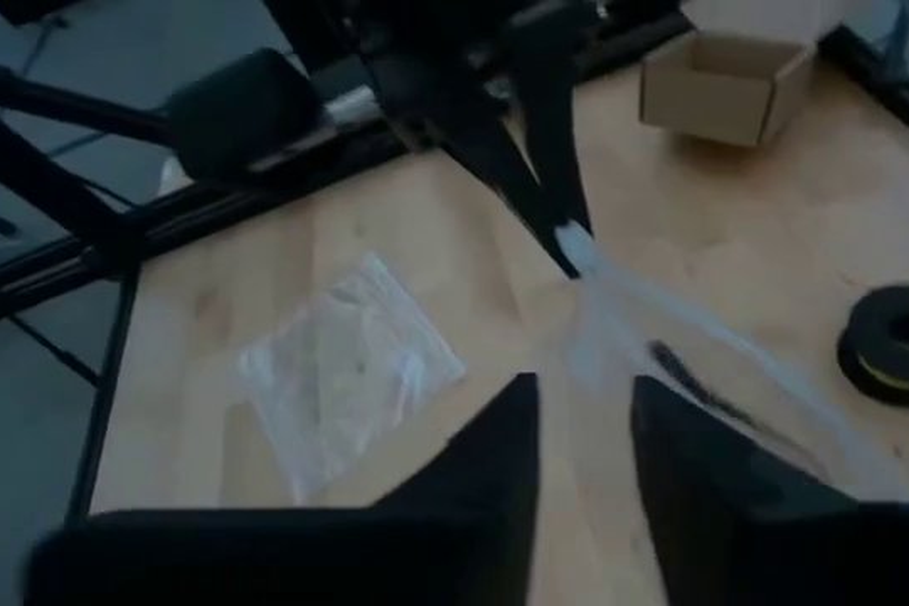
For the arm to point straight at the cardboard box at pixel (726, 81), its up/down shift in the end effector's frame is 6.9 cm up.
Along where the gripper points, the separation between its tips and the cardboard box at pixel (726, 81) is 33.7 cm.
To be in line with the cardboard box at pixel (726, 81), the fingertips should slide 13.5 cm to the right.
